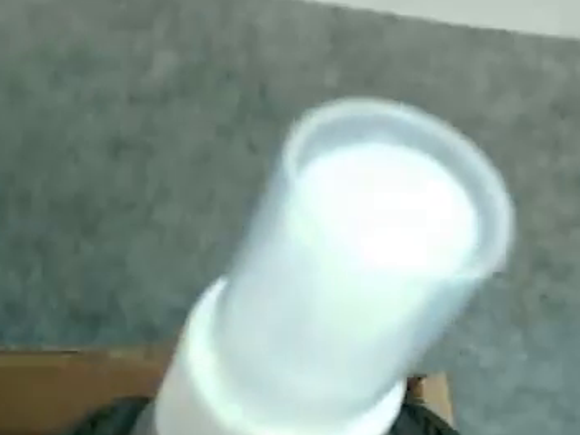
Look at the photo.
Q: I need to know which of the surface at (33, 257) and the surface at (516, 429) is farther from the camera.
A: surface at (33, 257)
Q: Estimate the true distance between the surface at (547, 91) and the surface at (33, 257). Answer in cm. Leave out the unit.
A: 17.8
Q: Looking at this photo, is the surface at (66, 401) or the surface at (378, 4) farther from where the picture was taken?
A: surface at (378, 4)
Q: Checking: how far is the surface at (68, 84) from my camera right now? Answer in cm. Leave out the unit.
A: 26.1
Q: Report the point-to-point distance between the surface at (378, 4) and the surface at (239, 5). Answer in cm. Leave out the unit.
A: 5.0
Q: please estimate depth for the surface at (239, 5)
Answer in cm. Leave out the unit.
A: 27.7
